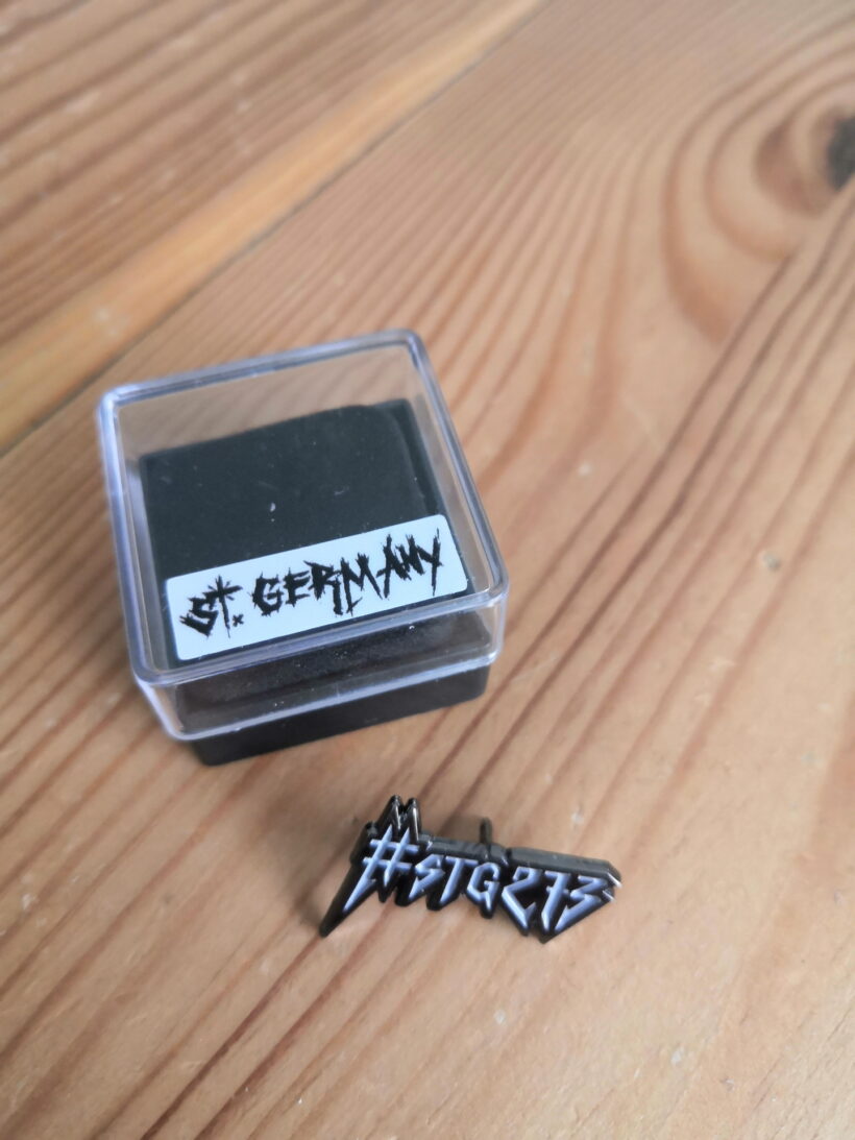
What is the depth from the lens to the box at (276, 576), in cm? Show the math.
Edge pixels: (263, 356), (341, 734)
Physical size across the line of sight ≈ 4.7 cm
Apparent size = √((341 − 263)² + (734 − 356)²) = 386 px
Focal length ≈ 890 px
Distance = focal length × physical size / apparent size = 890 × 4.7 / 386 = 10.8 cm
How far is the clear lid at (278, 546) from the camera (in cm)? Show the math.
Edge pixels: (259, 358), (339, 734)
Physical size across the line of sight ≈ 4.6 cm
Apparent size = √((339 − 259)² + (734 − 358)²) = 384 px
Distance = focal length × physical size / apparent size = 890 × 4.6 / 384 = 10.7 cm
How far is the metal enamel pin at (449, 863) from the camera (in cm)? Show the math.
Edge pixels: (348, 867), (620, 875)
Physical size across the line of sight ≈ 3.2 cm
Apparent size = √((620 − 348)² + (875 − 867)²) = 272 px
Distance = focal length × physical size / apparent size = 890 × 3.2 / 272 = 10.5 cm
